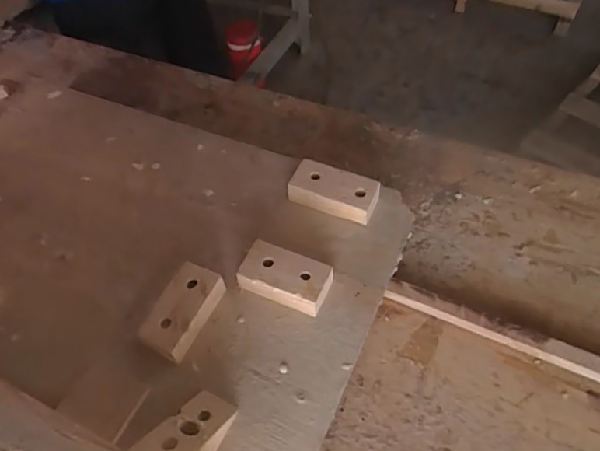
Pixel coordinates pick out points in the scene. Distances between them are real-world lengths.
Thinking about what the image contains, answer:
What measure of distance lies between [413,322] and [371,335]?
42 mm

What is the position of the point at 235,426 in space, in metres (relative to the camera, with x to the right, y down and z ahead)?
(-0.049, 0.151, 0.353)

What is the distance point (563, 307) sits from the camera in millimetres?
436

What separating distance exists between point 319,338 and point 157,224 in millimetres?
202

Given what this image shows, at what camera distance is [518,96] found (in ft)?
6.32

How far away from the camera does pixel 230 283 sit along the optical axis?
42.9 cm

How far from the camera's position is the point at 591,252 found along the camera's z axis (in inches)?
18.50

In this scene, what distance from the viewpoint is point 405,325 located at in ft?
1.42

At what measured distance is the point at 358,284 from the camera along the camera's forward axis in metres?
0.42

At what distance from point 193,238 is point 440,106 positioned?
1729 mm

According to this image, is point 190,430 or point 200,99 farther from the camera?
point 200,99

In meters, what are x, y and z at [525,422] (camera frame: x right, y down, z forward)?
(0.182, 0.160, 0.380)

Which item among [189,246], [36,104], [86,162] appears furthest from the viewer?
[36,104]

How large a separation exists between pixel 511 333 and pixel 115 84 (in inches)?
23.30

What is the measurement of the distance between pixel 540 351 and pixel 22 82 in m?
0.74

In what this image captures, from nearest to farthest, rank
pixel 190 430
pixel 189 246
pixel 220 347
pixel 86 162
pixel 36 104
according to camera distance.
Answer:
pixel 190 430
pixel 220 347
pixel 189 246
pixel 86 162
pixel 36 104

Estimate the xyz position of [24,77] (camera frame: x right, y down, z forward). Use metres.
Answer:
(-0.403, -0.217, 0.686)

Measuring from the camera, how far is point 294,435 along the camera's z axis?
13.67 inches

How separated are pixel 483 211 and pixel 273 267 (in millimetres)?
249

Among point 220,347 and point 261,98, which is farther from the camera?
point 261,98

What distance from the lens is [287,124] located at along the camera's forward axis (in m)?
0.60

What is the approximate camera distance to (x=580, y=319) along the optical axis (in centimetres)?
42.7

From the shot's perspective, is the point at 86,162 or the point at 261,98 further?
the point at 261,98
